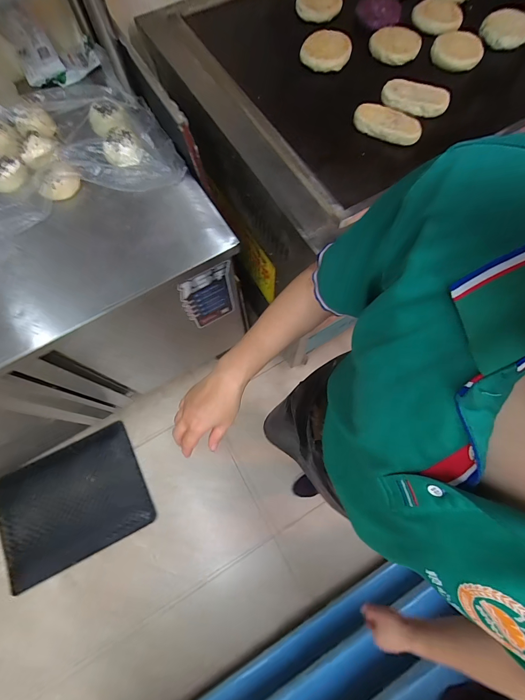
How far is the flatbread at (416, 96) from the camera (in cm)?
70.5
